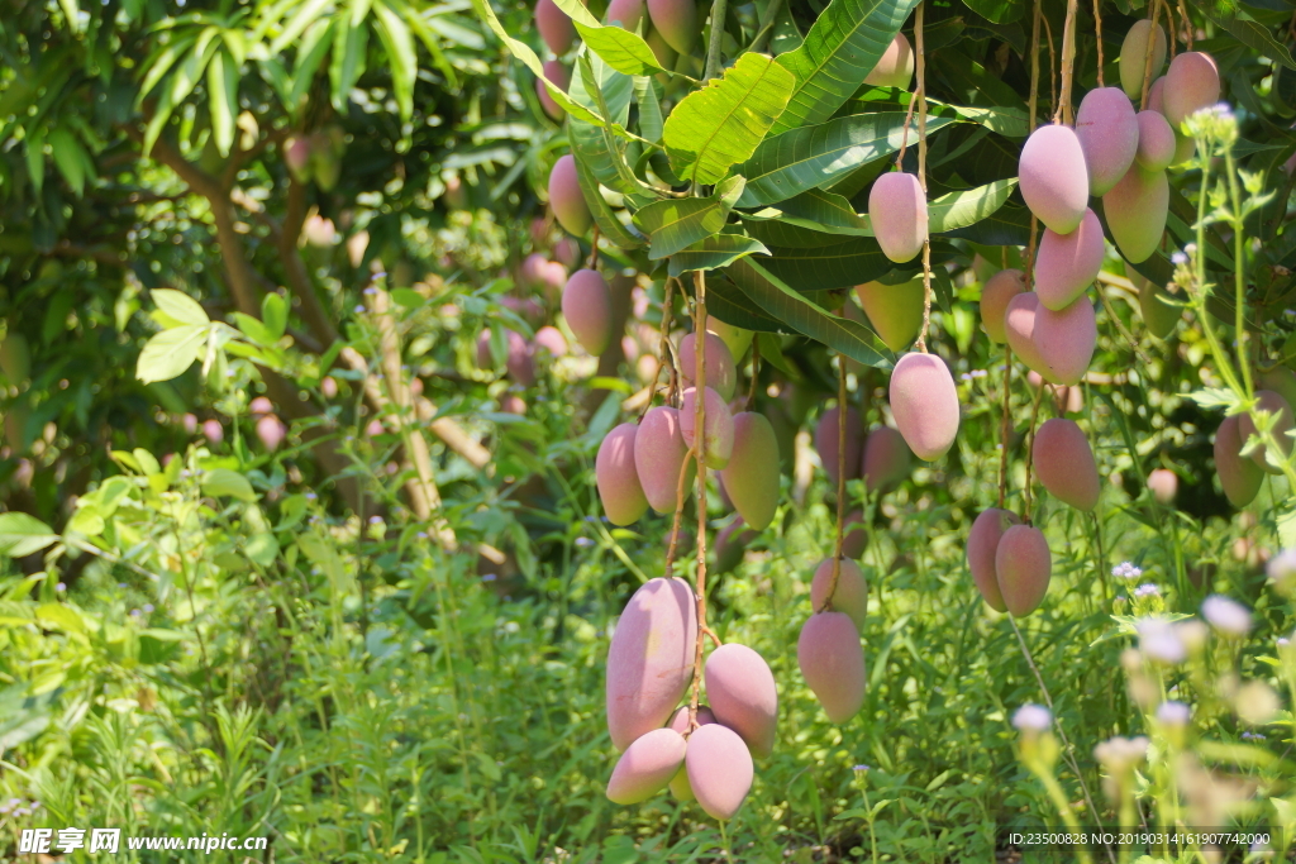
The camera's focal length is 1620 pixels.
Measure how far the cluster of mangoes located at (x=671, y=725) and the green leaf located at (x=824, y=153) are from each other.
459 mm

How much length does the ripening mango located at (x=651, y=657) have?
128 mm

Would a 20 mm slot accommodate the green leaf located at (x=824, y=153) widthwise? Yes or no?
No

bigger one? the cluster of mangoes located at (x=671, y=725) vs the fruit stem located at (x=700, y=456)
The fruit stem

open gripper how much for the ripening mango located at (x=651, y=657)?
63 mm

